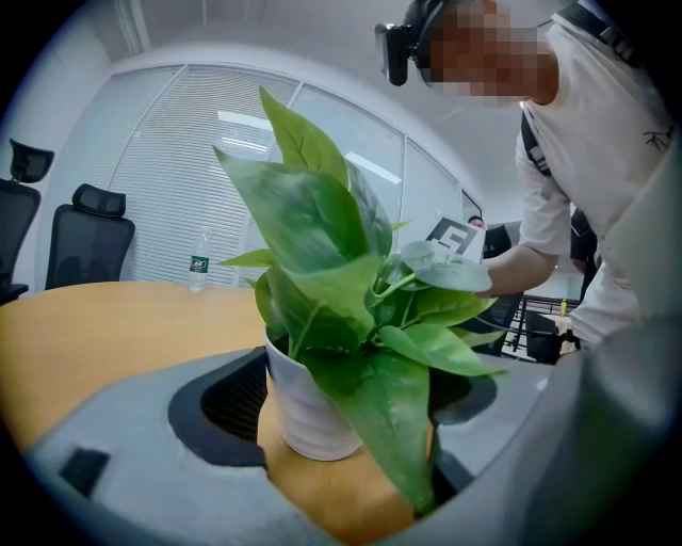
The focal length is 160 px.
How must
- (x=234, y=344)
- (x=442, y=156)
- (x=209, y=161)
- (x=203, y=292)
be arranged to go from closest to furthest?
1. (x=234, y=344)
2. (x=203, y=292)
3. (x=209, y=161)
4. (x=442, y=156)

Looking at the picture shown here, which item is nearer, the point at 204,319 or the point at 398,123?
the point at 204,319

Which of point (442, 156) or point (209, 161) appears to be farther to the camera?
point (442, 156)

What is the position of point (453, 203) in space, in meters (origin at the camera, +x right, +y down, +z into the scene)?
(1.424, -0.853, 1.744)

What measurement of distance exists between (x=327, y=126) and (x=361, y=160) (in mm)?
392

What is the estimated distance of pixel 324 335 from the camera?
0.316ft

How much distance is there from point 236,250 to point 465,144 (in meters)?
3.245

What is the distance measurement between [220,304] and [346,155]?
4.182ft

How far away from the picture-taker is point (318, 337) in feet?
0.317

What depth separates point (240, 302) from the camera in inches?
18.54

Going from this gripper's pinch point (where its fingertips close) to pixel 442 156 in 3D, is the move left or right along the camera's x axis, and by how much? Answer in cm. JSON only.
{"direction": "right", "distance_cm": 126.6}

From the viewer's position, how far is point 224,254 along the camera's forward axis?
78.8 centimetres

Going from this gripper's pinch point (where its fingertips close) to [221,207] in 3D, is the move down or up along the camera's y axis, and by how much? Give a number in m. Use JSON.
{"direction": "up", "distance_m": 0.412}

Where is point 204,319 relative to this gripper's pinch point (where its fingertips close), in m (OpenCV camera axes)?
(-0.304, 0.054, 0.164)

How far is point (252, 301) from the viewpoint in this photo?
51.7cm

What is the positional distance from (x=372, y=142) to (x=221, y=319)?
5.334ft

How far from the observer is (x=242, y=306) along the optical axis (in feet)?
1.420

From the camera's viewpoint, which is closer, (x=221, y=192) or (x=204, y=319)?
(x=204, y=319)

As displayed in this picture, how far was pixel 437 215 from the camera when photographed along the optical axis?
5.163 feet

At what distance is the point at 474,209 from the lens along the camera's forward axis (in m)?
2.117

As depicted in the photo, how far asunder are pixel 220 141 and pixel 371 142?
118.5 cm

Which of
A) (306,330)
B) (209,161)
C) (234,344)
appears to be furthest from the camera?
(209,161)

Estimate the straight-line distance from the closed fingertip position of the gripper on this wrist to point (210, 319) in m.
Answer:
0.348

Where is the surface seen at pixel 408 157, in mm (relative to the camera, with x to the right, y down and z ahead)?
(678, -1152, 1388)

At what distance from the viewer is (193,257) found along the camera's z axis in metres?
0.440

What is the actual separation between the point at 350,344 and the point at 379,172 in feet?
4.815

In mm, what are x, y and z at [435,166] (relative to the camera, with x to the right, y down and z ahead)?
(1119, -1238, 1591)
